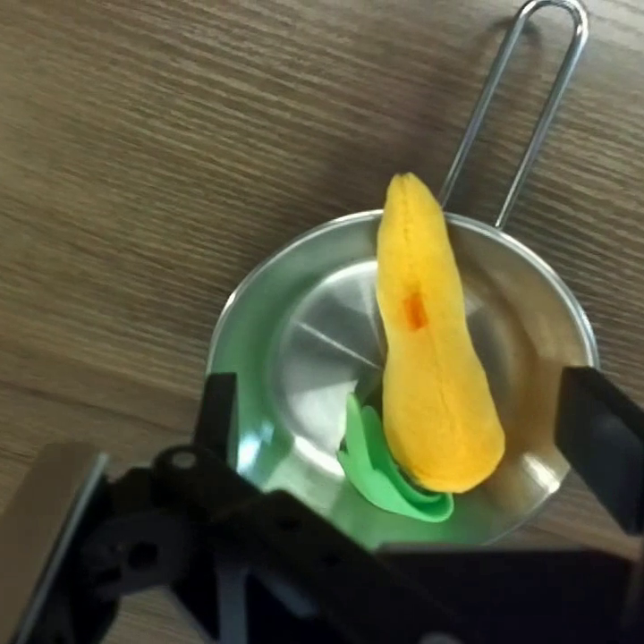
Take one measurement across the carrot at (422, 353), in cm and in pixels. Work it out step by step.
Real size ≈ 9.1 cm
Opposite edges: (383, 212), (461, 493)
Apparent size = √((461 − 383)² + (493 − 212)²) = 292 px
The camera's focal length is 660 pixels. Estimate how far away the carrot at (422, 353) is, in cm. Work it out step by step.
Distance from the camera = focal length × real size / apparent size = 660 × 9.1 / 292 = 20.6 cm
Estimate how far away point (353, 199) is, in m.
0.23
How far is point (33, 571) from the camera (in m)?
0.09
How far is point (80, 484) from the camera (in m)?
0.11
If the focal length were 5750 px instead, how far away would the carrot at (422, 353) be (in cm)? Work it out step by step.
Distance from the camera = focal length × real size / apparent size = 5750 × 9.1 / 292 = 179.2 cm
